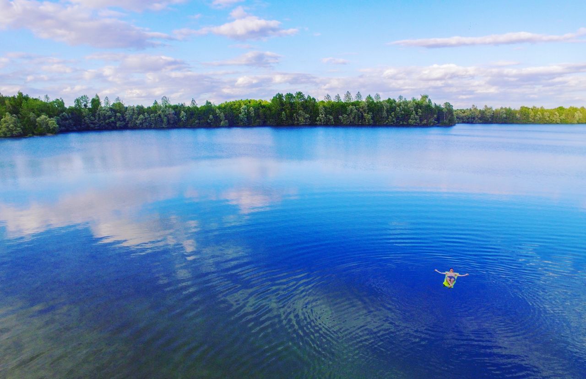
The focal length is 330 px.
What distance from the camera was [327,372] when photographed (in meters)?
10.1

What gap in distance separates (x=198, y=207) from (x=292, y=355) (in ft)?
58.6

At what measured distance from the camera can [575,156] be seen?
187ft

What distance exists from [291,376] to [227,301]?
180 inches

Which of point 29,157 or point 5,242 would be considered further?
point 29,157

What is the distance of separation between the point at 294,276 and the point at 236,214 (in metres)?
10.3

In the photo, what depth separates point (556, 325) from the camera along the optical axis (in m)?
12.1

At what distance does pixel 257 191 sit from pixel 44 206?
17.2 meters

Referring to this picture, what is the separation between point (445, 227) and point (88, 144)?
83.8 metres

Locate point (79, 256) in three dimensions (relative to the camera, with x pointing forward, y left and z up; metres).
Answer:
(17.91, 11.40, -3.57)

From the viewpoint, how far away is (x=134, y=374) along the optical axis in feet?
33.1

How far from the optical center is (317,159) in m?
51.8

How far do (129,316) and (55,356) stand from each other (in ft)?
8.26

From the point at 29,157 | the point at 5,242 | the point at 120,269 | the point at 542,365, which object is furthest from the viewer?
the point at 29,157

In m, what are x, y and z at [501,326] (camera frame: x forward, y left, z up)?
(11.95, -7.44, -4.90)

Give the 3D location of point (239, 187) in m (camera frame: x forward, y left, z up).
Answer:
(33.44, 5.37, 0.23)

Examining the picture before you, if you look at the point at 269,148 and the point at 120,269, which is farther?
the point at 269,148

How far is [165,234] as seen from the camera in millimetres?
20750

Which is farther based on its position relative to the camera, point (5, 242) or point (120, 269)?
point (5, 242)

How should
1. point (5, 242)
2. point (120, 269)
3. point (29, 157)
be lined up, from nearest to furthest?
point (120, 269) < point (5, 242) < point (29, 157)

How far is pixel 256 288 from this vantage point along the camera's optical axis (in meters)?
14.6

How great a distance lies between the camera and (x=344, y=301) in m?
13.5

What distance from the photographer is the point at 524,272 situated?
15820mm
